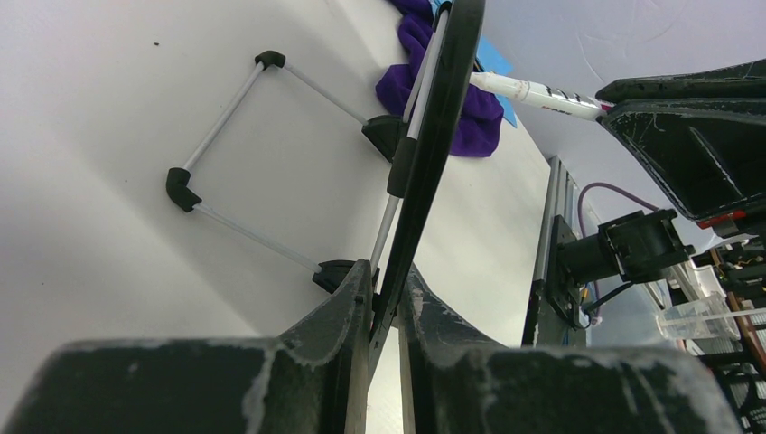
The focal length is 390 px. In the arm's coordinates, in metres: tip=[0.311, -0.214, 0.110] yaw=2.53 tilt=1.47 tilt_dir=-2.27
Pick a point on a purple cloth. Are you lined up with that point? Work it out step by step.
Purple cloth: at (477, 136)
Spot straight below the gripper: (258, 329)
Offset right in the picture: about 0.241 m
Offset up in the picture: about 0.292 m
Picture right, in the arm's axes = (cos(yaw), sin(yaw)) = (cos(2.53), sin(2.53)) = (-0.819, 0.574)
Picture up, in the arm's axes = (-sin(yaw), cos(yaw)) = (-0.574, -0.819)
Move = offset right * picture right + offset up * picture up = 0.241 * (-0.819, 0.574) + 0.292 * (-0.574, -0.819) = (-0.365, -0.101) m
New position = tip + move = (0.311, -0.214) + (-0.365, -0.101) = (-0.054, -0.315) m
Length of the move = sqrt((-0.365)^2 + (-0.101)^2) = 0.379 m
Lined up (within 0.02 m)? 0.379 >= 0.02, so no
